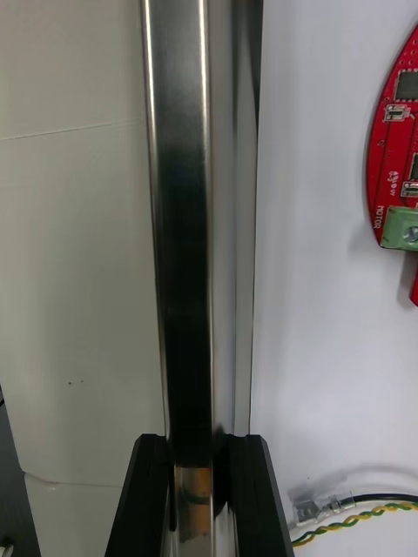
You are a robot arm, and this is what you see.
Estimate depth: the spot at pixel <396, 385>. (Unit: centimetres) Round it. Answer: 10 centimetres from the camera.
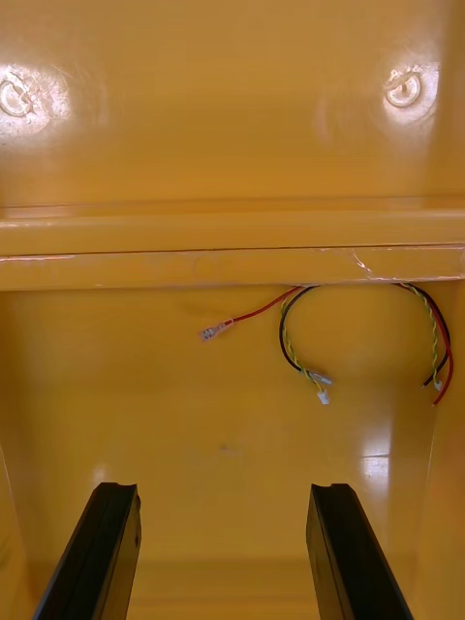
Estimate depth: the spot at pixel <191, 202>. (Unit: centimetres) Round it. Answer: 22 centimetres from the camera.
